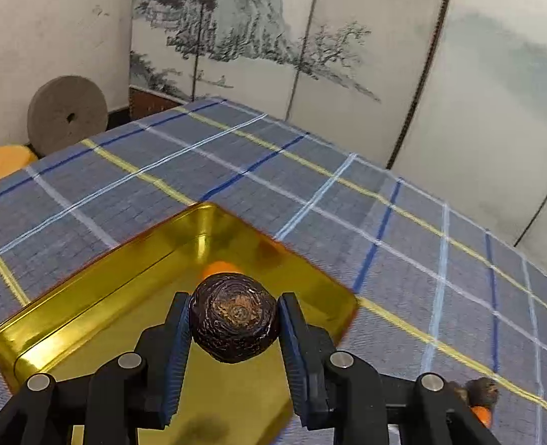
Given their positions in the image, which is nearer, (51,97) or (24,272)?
(24,272)

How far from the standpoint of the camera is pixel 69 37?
1107 millimetres

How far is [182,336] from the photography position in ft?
0.316

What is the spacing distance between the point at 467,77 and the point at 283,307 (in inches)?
33.82

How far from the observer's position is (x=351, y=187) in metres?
0.487

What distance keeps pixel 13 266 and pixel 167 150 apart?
0.291 meters

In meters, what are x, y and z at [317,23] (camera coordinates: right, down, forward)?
(0.179, -0.708, 0.943)

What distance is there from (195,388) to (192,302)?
0.133 metres

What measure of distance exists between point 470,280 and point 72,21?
181.4 cm

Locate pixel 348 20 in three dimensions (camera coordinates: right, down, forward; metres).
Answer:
(0.266, -0.654, 0.844)

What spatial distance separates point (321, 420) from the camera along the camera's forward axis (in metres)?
0.068

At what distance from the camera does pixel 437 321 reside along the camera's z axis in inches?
12.23

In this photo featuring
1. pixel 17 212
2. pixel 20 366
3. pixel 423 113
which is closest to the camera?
pixel 20 366

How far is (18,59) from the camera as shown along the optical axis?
0.926 meters

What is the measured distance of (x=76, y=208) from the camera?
1.021 ft

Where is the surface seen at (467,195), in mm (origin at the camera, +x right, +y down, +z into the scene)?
(588, -80, 804)

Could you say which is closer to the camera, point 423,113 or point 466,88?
point 466,88

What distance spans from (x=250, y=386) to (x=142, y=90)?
1.743 m

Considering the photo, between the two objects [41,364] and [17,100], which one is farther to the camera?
[17,100]

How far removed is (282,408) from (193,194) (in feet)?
0.895

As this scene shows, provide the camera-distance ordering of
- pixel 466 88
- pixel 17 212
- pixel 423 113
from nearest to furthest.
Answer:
pixel 17 212 → pixel 466 88 → pixel 423 113

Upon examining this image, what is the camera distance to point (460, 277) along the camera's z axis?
38.1cm

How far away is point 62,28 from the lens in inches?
41.25
